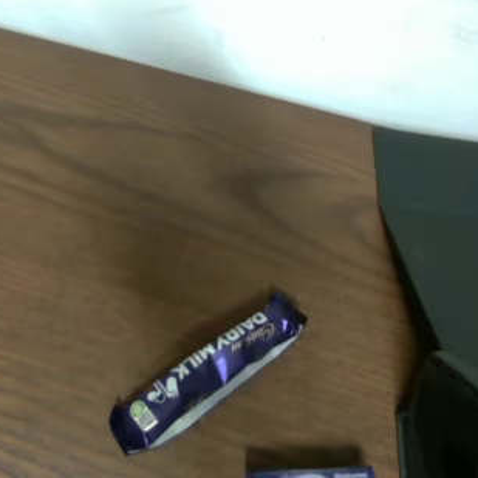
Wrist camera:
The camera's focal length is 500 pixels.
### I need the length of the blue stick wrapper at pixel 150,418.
5.7 in

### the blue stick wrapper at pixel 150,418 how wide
1.4 in

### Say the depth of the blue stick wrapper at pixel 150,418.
12.0 in

